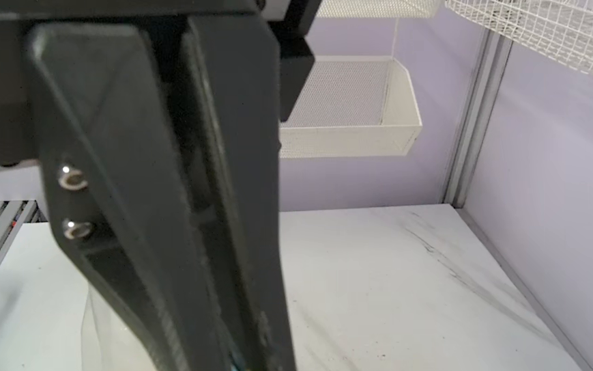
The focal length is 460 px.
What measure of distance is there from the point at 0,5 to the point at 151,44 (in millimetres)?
26

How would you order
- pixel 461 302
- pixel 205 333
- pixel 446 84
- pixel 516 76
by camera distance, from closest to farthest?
pixel 205 333 → pixel 461 302 → pixel 516 76 → pixel 446 84

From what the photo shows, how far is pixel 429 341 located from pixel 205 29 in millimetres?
524

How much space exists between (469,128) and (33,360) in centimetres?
70.1

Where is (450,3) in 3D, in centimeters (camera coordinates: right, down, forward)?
(17.2, -18.9, 54.7)

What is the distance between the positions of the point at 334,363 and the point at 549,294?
1.057 ft

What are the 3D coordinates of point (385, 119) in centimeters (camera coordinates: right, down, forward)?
(13.1, -8.8, 70.7)

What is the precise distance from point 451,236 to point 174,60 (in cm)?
69.2

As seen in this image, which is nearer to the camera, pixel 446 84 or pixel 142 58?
pixel 142 58

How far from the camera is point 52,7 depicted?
3.26 inches

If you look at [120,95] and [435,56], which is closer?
[120,95]

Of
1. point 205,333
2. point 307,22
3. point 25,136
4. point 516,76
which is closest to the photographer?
point 205,333

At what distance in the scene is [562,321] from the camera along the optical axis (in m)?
0.603

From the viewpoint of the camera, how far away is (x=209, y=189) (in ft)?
0.329

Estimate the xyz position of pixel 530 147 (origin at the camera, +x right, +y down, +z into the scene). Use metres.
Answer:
(0.328, -0.046, 0.675)

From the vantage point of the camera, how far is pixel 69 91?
0.080 metres

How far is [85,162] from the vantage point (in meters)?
0.083

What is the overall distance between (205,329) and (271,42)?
59 millimetres

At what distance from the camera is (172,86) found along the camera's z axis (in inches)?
4.12

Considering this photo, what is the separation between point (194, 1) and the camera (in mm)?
97

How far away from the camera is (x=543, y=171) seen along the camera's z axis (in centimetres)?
64.6

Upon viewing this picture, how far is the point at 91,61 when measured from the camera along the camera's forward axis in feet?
0.273
